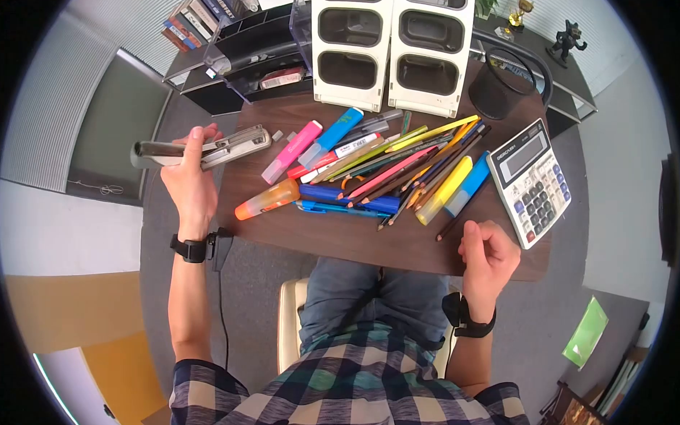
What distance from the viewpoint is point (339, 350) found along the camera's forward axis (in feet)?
1.062

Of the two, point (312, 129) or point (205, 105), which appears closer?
point (312, 129)

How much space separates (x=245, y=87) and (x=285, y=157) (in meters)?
0.171

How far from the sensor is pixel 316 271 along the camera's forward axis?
534 mm

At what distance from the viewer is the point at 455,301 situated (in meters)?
0.278

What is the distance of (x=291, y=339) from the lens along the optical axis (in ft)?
1.912

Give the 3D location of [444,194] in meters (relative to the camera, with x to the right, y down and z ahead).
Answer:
(0.138, -0.024, 0.272)

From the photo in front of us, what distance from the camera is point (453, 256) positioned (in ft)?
0.924

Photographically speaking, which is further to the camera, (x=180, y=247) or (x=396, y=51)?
(x=180, y=247)

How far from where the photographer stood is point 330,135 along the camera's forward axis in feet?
0.980

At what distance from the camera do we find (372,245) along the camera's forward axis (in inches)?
11.84

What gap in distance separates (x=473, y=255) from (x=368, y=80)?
0.852 feet

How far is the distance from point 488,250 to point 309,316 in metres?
0.421

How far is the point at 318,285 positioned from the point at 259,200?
0.941 ft

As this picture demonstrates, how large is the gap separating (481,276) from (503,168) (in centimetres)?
16.0

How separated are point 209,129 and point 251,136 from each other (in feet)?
0.227

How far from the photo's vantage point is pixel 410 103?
0.929 feet

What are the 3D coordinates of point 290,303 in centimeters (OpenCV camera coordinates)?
(-14.4, 26.8, 60.4)

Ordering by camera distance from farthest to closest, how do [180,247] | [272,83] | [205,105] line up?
[205,105], [272,83], [180,247]

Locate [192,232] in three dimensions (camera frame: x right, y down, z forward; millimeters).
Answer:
(-205, 28, 259)

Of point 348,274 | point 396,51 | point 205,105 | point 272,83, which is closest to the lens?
point 396,51

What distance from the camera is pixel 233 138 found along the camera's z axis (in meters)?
0.299

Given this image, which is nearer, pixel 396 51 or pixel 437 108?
pixel 396 51
